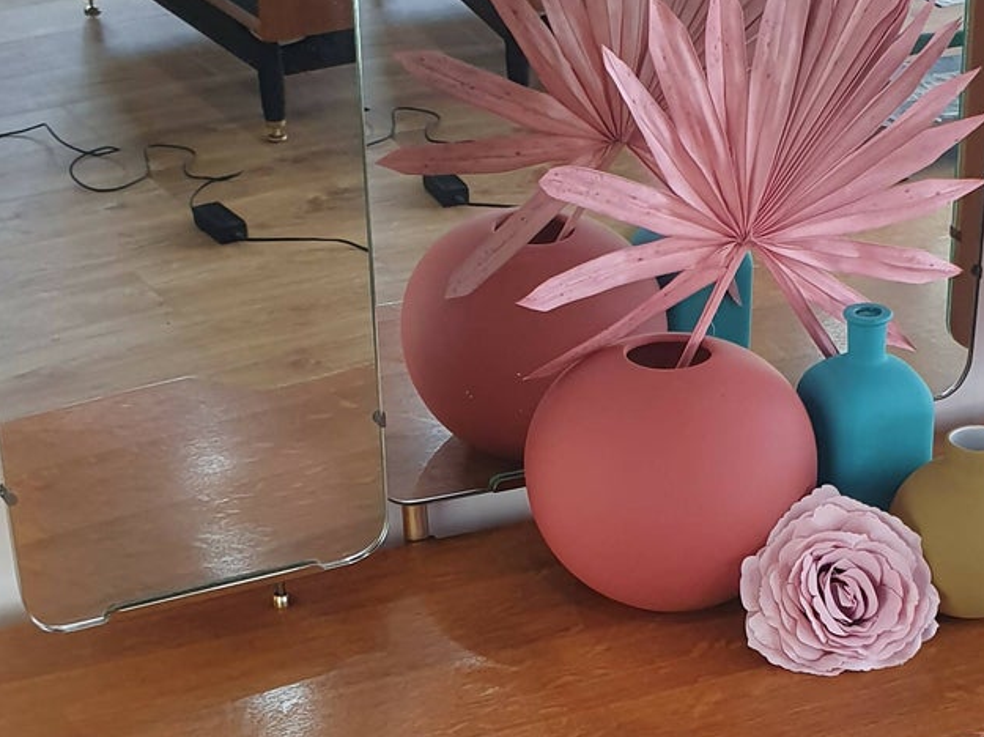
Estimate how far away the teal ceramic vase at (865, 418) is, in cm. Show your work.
Edge pixels: (845, 310), (891, 504)
True size: about 12.9 cm
Size in pixels = sqrt((891 - 845)^2 + (504 - 310)^2) = 199 px
Focal length: about 2270 px
Depth = focal length * true size / size in pixels = 2270 * 12.9 / 199 = 147.2 cm
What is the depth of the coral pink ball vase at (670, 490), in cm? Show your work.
Edge pixels: (523, 472), (816, 472)
True size: about 18.0 cm
Size in pixels = 816 - 523 = 293 px
Depth = focal length * true size / size in pixels = 2270 * 18.0 / 293 = 139.5 cm
